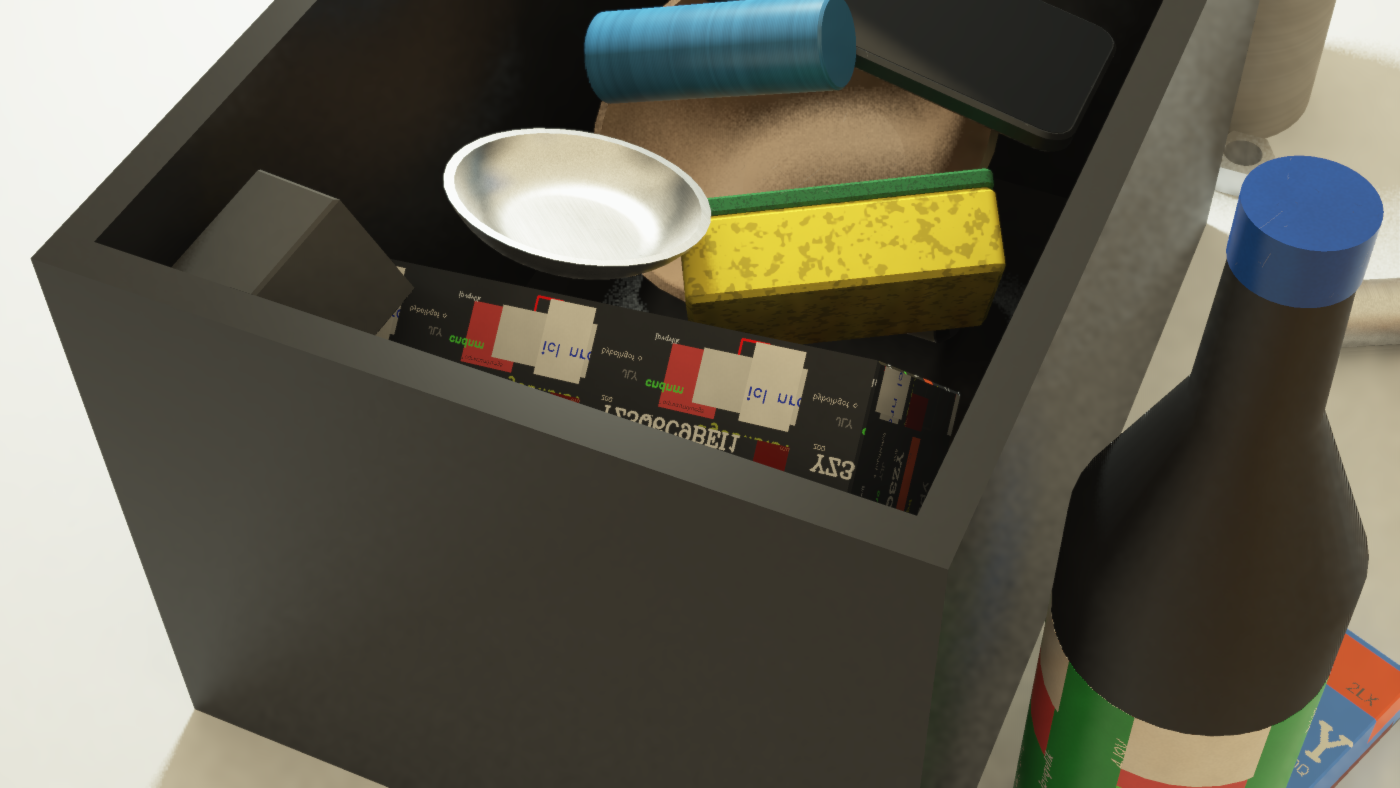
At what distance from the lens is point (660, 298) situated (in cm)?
83.3

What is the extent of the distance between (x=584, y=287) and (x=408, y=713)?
9.84 inches

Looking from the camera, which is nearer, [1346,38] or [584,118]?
[584,118]

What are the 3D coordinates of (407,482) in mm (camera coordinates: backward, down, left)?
(-542, 24, 78)

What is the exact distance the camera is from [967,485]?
48.6 cm

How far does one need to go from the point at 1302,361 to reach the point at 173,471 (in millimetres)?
323

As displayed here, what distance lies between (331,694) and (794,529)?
0.230 metres

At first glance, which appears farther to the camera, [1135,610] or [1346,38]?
[1346,38]

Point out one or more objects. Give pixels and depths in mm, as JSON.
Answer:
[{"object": "cylinder", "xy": [720, 50], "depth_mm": 679}, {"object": "bowl", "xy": [576, 202], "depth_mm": 648}]

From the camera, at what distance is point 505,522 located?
536mm

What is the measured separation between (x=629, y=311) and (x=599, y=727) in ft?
0.403

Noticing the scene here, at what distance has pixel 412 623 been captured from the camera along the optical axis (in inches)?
23.48

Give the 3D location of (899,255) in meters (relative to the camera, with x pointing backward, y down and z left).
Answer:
(-0.640, -0.044, -0.063)

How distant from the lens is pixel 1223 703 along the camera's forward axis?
1.668 ft

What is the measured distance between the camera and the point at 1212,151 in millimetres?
784

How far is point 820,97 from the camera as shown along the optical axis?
80.0cm

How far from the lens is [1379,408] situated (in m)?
0.792

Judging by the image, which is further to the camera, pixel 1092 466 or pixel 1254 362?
pixel 1092 466
